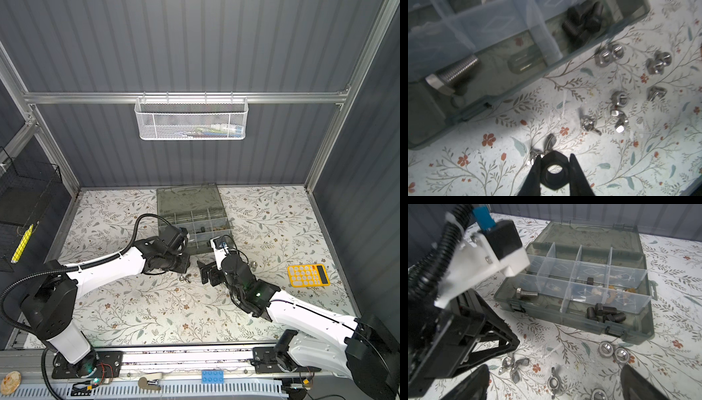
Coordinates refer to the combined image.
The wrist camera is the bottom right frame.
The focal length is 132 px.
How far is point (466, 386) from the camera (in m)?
0.068
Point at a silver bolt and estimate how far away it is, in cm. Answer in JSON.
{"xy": [527, 293], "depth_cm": 31.2}
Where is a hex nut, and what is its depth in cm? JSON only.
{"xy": [599, 399], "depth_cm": 19.4}
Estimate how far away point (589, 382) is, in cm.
21.4
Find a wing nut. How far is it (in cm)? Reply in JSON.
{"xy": [554, 382], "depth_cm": 21.8}
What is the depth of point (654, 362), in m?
0.221
